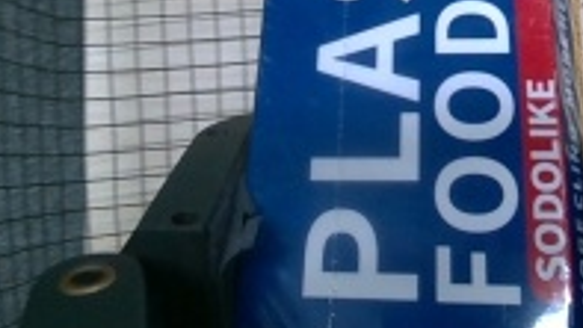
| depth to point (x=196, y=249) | 7.5 centimetres |
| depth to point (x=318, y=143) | 8.8 centimetres |
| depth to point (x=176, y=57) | 34.9 centimetres |
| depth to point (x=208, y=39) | 35.0 centimetres |
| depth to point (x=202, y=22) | 34.9 centimetres |
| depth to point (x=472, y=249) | 8.0 centimetres |
